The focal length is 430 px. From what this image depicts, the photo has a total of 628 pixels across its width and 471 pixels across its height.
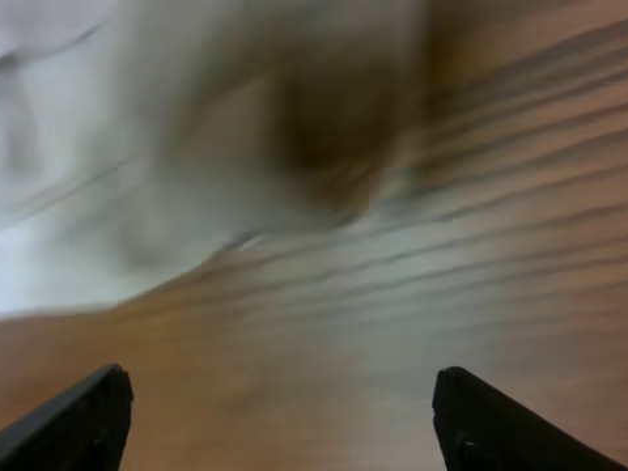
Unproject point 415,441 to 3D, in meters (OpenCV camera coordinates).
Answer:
(0.041, 0.085, 0.177)

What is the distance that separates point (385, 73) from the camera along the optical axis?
0.108 m

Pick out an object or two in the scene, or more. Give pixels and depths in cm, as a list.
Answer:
- blurred shorts (63, 170): 10.6 cm

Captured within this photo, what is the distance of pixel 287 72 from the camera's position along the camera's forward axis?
106mm

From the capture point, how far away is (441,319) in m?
0.145

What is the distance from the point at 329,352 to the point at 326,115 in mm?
87

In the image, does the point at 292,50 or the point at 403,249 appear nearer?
the point at 292,50

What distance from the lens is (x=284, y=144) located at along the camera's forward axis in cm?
11.4

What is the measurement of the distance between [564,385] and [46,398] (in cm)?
21.5

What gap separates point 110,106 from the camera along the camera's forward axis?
0.103 metres

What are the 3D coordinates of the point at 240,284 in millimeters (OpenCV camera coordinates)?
(-26, 17, 145)

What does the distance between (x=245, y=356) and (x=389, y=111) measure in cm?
10.4

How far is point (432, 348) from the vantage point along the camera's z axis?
152 millimetres

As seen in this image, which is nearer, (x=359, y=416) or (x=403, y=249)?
(x=403, y=249)

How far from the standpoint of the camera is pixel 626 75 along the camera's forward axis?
10.5cm

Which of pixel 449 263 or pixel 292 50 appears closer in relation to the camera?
pixel 292 50

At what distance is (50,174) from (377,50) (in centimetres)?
8.9

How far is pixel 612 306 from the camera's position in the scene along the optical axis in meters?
0.137
